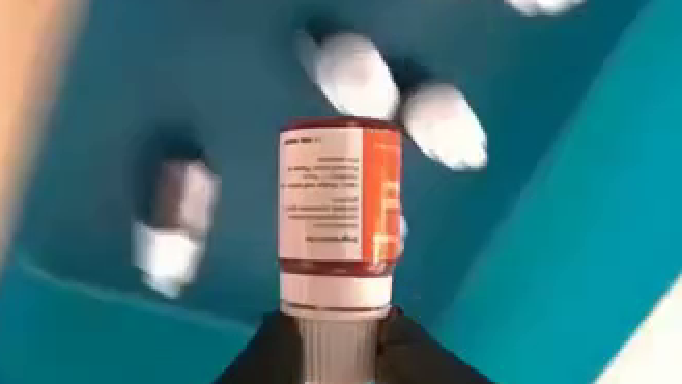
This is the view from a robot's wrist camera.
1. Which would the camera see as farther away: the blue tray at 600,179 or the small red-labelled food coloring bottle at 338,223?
The blue tray is further.
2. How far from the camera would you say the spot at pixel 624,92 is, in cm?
It's about 25.3 centimetres away.
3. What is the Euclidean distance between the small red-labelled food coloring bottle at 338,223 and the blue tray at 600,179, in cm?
Roughly 19.6 centimetres in a straight line.
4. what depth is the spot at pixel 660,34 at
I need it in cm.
Roughly 24.4 centimetres from the viewpoint.
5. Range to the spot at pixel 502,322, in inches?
It's roughly 11.0 inches from the lens.
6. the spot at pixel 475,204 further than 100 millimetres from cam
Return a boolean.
True
